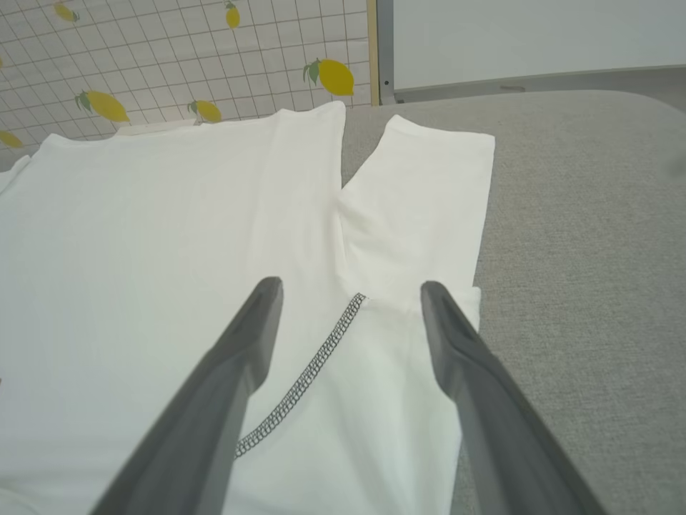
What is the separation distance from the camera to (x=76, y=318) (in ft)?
0.77

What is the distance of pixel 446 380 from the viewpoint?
0.270 ft

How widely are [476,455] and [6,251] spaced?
1.272 feet

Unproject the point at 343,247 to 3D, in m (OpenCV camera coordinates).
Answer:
(0.001, -0.007, 0.252)

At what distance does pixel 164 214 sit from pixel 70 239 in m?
0.08

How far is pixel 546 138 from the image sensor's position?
1.073 feet

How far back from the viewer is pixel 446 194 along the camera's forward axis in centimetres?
28.1

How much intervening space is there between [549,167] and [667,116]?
17.9 centimetres

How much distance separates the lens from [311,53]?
80.1 cm

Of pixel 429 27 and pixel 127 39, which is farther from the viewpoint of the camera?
pixel 429 27

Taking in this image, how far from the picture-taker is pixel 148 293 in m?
0.24

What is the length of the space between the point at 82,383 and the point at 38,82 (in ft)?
3.31

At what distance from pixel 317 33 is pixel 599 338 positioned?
812 millimetres

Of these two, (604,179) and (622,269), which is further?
(604,179)

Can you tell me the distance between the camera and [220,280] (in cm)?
24.4

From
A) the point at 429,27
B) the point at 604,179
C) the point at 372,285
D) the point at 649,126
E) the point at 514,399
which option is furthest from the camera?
the point at 429,27

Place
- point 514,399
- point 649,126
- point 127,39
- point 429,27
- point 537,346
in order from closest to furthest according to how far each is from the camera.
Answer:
point 514,399 < point 537,346 < point 649,126 < point 127,39 < point 429,27

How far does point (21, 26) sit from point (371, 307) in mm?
1055

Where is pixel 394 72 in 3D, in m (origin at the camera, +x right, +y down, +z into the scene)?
(0.151, -0.533, 1.010)

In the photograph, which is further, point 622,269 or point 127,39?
point 127,39

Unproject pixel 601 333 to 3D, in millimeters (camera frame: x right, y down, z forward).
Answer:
(146, 43, 198)

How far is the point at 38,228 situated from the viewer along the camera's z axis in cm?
30.5

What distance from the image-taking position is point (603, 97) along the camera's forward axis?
1.265 ft
